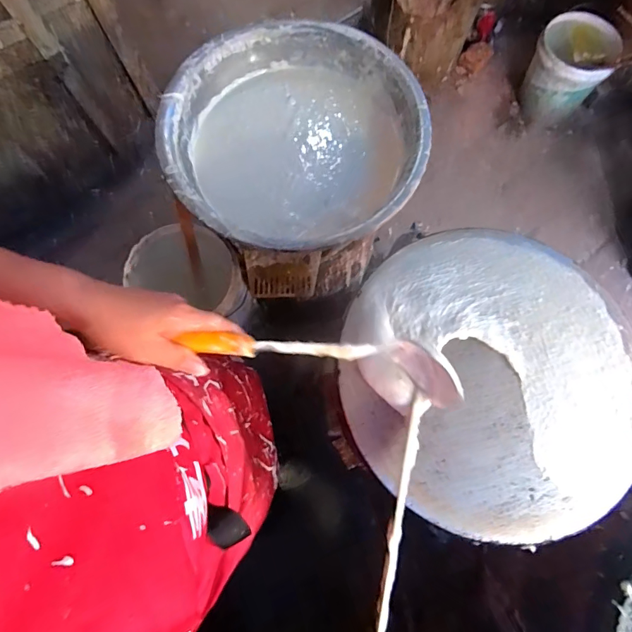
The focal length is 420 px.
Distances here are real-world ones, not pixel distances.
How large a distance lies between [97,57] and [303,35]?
763mm

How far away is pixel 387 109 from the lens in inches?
34.56

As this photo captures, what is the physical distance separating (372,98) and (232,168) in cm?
34.6

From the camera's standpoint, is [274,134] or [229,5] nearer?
[274,134]

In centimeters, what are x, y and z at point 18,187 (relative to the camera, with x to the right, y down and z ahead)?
(-90.5, -39.4, 129.2)

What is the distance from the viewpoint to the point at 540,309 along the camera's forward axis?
1.705 feet

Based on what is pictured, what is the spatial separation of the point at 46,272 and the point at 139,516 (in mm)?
201

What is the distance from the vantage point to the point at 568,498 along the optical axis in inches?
18.44

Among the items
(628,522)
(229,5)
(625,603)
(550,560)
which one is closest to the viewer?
(625,603)

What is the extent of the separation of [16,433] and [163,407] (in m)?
0.08

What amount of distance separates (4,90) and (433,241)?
3.979 feet

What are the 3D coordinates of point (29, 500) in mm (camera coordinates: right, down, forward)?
(-133, 86, 203)

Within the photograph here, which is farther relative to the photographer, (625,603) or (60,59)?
(60,59)

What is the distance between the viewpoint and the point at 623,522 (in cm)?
52.1

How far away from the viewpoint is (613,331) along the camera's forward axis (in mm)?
519

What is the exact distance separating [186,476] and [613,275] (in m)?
1.58

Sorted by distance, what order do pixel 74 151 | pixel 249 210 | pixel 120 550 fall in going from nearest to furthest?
pixel 120 550 → pixel 249 210 → pixel 74 151

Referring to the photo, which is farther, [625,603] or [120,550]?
[625,603]

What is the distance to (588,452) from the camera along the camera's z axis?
1.567ft

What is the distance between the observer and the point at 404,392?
19.01 inches

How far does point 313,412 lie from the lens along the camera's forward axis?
4.036ft

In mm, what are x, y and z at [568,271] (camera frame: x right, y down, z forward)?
(336, -60, 544)

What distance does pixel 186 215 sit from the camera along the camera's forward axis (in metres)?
0.99
